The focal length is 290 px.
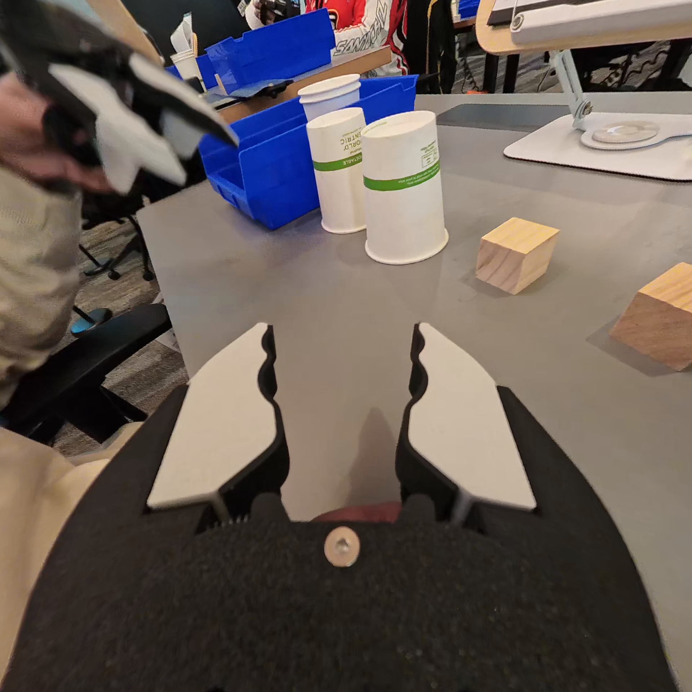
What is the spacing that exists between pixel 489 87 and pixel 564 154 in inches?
114.01

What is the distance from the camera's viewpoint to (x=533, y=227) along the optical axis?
0.226 metres

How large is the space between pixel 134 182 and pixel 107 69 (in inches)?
3.49

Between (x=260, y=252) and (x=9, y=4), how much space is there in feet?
0.790

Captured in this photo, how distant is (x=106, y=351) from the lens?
1.207 ft

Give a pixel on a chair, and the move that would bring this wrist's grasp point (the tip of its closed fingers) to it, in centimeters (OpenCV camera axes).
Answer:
(82, 374), offset (-31.8, 4.4, 20.8)

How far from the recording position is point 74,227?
29.9 cm

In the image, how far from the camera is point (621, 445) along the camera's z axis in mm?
152

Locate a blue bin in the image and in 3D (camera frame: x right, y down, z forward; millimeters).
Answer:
(269, 164), at (-94, -222, 357)

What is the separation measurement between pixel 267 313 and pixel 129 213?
88.28 inches

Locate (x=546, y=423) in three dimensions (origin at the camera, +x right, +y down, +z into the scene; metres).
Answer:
(0.115, 0.045, 0.167)

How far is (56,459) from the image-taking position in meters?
0.262

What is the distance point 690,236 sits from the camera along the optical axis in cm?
23.5

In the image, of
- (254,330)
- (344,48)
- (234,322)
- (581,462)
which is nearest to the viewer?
(254,330)

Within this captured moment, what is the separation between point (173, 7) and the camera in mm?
2614

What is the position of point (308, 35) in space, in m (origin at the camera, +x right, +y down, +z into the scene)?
(-0.098, -0.805, 0.752)

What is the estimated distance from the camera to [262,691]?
0.118ft

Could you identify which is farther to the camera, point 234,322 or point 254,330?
point 234,322

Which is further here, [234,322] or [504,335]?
[234,322]
